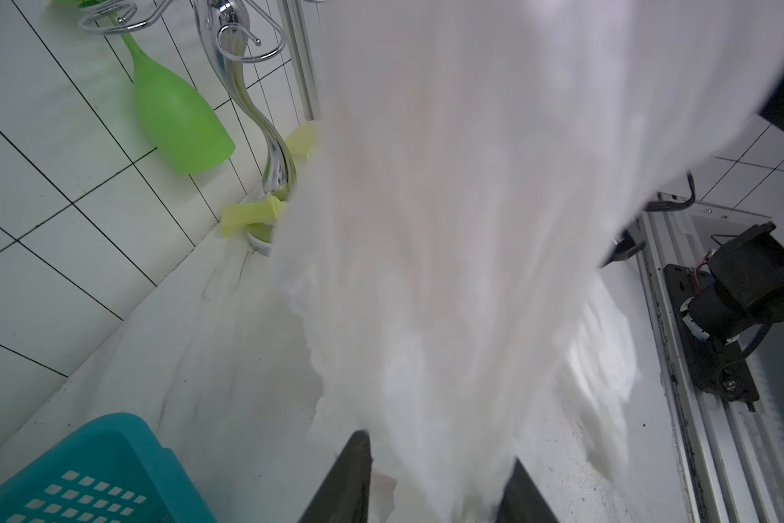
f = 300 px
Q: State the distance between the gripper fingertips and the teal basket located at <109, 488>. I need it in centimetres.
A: 32.0
